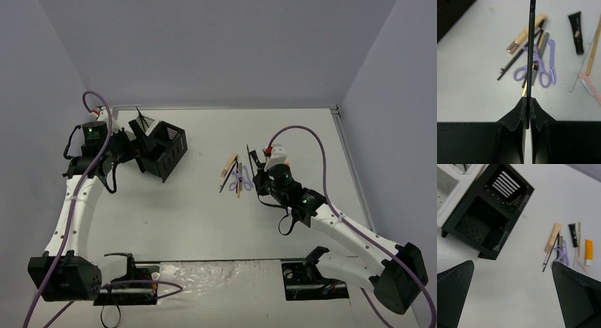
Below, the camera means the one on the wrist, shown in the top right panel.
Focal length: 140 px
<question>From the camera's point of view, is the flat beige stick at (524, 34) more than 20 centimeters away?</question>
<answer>Yes</answer>
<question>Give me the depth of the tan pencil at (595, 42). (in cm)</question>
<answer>28.7</answer>
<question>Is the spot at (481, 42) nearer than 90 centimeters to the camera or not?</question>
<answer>Yes</answer>
